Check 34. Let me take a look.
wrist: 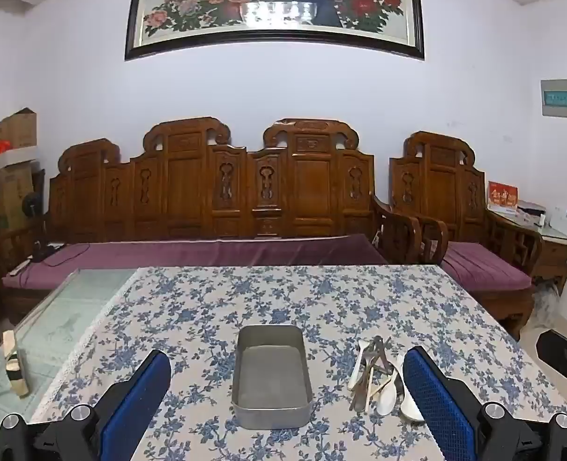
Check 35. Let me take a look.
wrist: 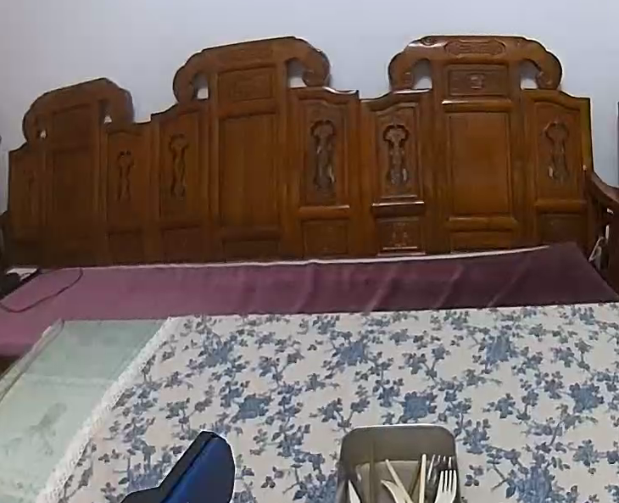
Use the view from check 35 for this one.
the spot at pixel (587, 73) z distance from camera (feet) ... 4.5
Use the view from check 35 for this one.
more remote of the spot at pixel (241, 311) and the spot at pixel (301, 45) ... spot at pixel (301, 45)
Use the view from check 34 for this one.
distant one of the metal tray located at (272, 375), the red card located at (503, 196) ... red card
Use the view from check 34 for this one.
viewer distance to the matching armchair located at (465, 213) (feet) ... 5.1
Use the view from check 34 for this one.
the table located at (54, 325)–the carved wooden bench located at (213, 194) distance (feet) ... 3.6
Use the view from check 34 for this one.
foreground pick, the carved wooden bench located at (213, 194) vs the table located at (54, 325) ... table
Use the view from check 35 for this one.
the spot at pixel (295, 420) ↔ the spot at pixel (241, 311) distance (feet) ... 2.0
